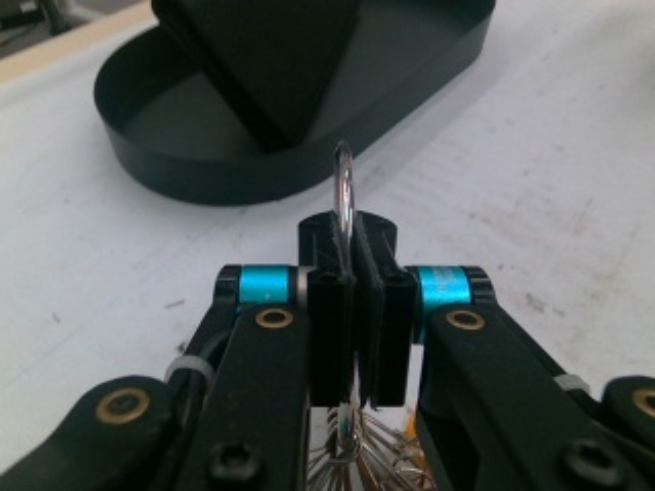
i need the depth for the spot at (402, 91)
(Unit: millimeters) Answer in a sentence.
The camera is 249 mm from the spot at (402, 91).
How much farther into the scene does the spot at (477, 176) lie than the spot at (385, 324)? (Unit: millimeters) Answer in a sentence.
The spot at (477, 176) is 158 mm farther back.
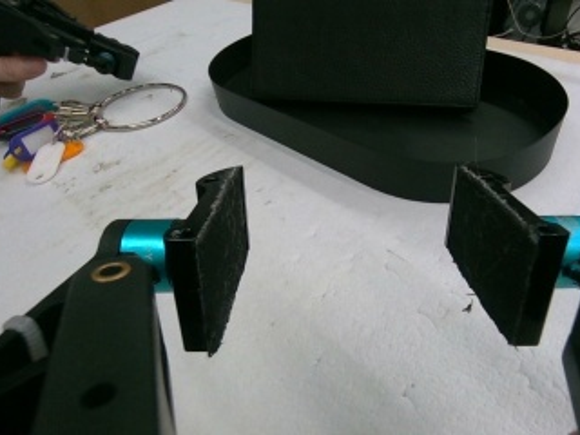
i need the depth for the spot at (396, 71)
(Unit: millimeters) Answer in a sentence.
The camera is 290 mm from the spot at (396, 71).
